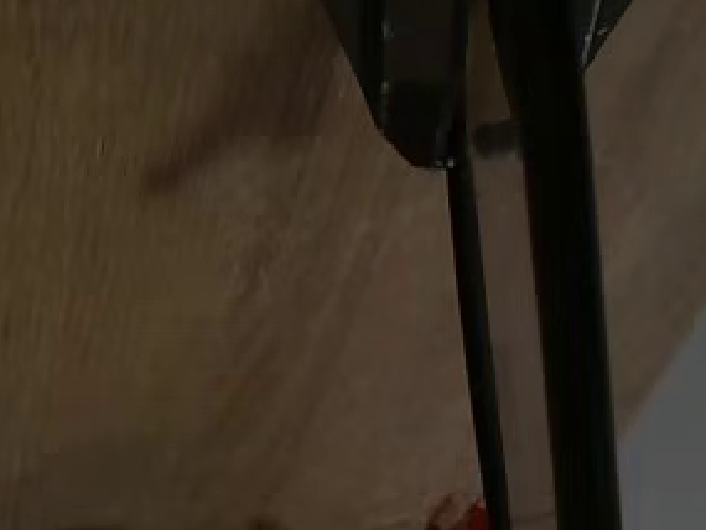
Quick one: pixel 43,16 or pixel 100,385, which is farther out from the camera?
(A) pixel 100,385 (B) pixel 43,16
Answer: A
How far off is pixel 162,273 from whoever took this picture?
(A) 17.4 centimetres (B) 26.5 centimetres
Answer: A
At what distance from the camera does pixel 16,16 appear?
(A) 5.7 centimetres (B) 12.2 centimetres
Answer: B
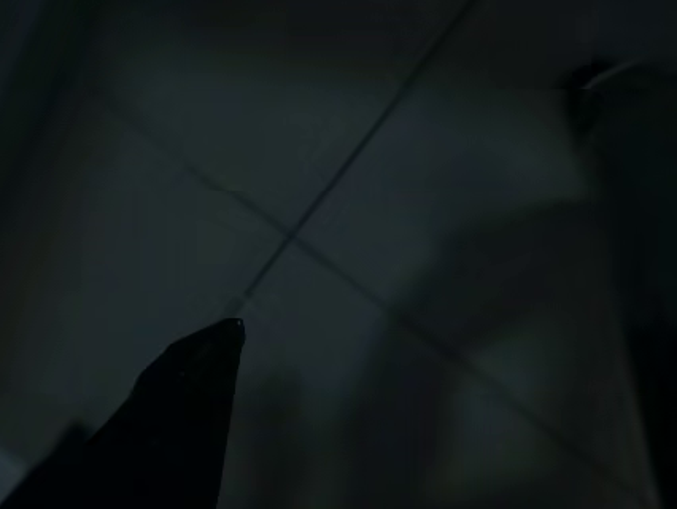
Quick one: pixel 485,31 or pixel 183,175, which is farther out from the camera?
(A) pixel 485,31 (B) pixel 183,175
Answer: B
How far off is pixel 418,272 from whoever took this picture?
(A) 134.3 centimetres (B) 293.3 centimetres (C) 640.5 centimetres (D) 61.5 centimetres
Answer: D
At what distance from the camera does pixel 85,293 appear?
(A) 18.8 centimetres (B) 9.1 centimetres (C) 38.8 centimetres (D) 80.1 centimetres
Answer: D
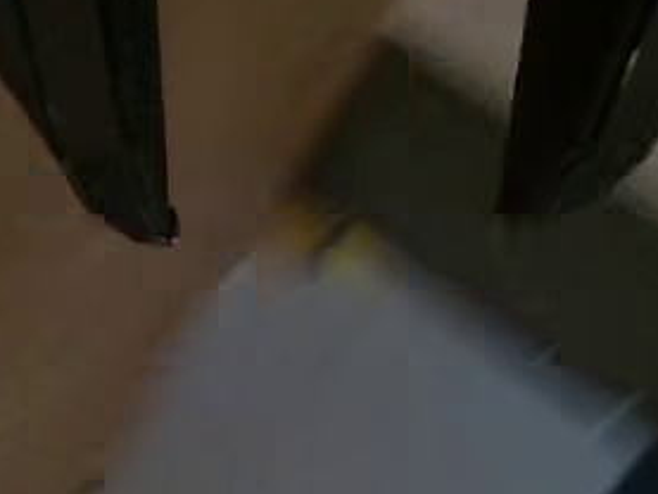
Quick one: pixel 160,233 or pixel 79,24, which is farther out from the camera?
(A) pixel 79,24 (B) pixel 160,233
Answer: B
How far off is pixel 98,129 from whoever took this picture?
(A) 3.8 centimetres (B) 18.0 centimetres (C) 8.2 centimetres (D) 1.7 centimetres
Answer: C
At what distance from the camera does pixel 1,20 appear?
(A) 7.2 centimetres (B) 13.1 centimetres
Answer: A
